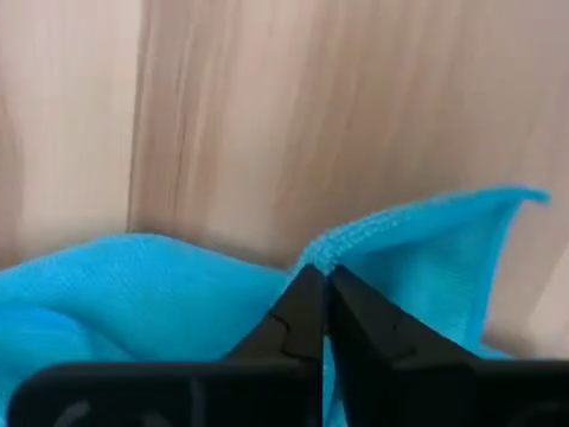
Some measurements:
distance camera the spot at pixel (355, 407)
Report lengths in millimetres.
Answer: Approximately 77 mm.
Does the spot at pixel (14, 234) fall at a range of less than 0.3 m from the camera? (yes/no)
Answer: Yes.
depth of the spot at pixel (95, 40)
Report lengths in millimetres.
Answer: Approximately 107 mm.
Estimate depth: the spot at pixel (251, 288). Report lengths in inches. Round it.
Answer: Approximately 5 in.
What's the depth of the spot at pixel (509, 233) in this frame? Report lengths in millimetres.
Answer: Approximately 118 mm.
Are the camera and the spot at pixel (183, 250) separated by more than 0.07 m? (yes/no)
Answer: Yes.
